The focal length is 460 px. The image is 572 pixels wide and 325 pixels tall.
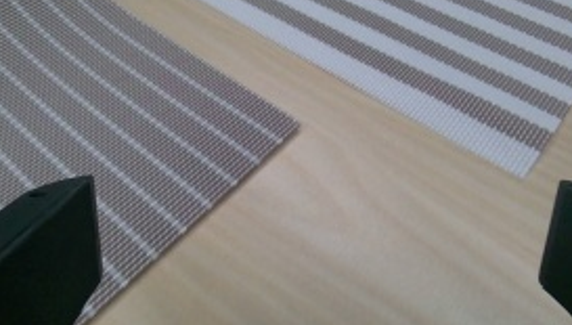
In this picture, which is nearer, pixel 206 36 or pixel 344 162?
pixel 344 162

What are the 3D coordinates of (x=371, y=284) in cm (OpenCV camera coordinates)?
(2.8, 4.0, 15.2)

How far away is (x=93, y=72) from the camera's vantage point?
20.6cm

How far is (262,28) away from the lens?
0.736 feet

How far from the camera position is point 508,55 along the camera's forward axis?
0.21 meters

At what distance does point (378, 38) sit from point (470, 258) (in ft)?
0.37

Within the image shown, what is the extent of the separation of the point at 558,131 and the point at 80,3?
23.5cm

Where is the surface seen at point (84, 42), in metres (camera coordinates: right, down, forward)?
(-0.098, -0.058, 0.217)

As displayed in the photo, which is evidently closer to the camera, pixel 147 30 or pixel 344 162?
pixel 344 162

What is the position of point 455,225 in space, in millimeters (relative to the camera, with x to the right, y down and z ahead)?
(60, 22, 164)

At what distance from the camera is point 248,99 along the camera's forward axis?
0.643ft

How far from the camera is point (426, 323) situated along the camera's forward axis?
0.14 metres

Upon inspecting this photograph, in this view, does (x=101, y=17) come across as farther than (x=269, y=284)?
Yes

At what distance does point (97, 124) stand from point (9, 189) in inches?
1.63

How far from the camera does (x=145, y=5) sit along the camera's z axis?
23.5 cm

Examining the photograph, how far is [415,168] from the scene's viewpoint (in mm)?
177

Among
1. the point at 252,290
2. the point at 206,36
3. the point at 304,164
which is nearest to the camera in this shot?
the point at 252,290

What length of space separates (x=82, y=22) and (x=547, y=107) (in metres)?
0.22

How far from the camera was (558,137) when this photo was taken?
187 mm

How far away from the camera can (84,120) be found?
18.9cm

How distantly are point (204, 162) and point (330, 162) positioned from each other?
0.05 meters

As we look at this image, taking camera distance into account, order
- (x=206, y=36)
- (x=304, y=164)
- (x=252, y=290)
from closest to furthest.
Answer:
1. (x=252, y=290)
2. (x=304, y=164)
3. (x=206, y=36)

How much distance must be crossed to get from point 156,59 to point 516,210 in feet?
0.54
